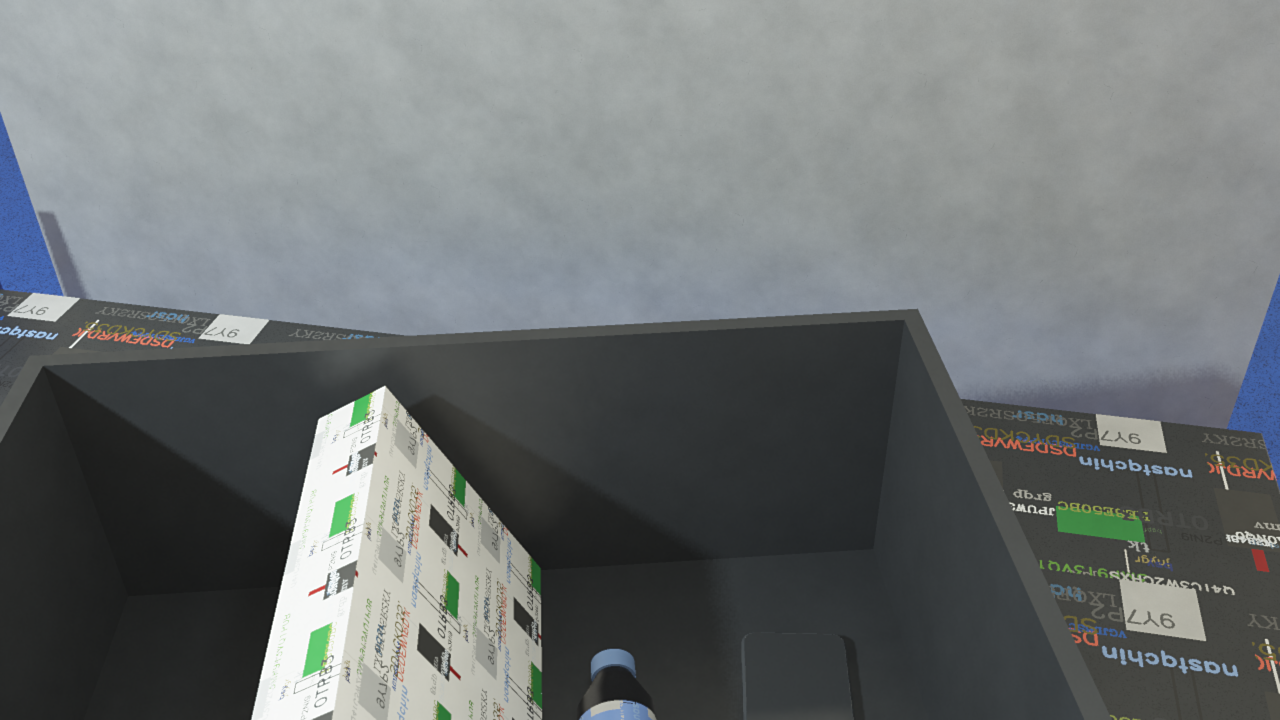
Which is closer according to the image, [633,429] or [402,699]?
[402,699]

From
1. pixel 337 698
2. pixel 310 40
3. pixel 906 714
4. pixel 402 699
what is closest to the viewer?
pixel 337 698

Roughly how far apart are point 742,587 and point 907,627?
128 mm

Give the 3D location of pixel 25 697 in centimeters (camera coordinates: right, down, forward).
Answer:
(-37.9, 20.8, 75.2)

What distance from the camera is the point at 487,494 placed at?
0.896 m

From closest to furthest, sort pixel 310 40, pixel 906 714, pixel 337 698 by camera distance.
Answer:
pixel 337 698, pixel 906 714, pixel 310 40

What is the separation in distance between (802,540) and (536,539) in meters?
0.206

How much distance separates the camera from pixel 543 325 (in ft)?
4.323

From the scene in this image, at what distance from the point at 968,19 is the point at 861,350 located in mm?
363

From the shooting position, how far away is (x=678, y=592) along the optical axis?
3.032 feet

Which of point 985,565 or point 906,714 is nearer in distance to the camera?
point 985,565

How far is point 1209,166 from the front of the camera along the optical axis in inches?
41.88

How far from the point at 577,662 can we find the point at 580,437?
0.161 metres

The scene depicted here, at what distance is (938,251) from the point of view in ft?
3.828

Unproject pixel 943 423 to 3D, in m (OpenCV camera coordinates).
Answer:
(0.188, 0.039, 0.756)

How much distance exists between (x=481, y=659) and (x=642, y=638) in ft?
0.538

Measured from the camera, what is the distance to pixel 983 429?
42.60 inches

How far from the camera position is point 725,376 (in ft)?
2.786

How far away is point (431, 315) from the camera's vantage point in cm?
134.2

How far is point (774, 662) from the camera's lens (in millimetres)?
858

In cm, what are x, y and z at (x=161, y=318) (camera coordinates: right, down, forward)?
(-48.9, -4.2, 124.6)

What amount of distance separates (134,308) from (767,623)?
757mm
